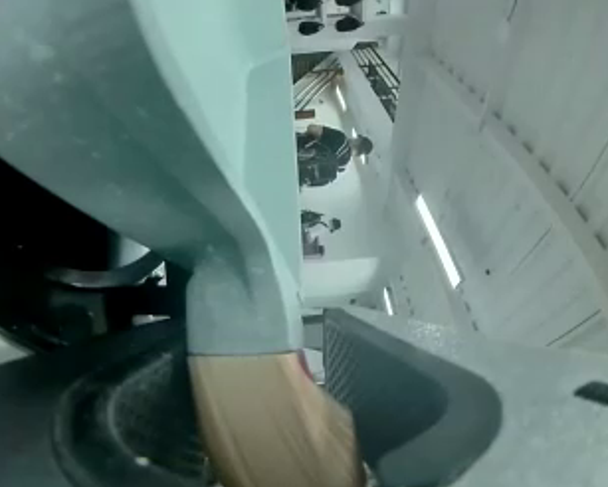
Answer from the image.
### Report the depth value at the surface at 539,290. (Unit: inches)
87.3 in

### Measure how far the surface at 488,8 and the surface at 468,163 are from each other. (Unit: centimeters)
155.7 cm

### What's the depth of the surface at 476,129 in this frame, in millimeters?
2425 mm

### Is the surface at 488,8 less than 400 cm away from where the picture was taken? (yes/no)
yes

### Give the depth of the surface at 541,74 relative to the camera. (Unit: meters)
1.689 m

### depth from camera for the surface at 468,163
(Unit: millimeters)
2971 mm

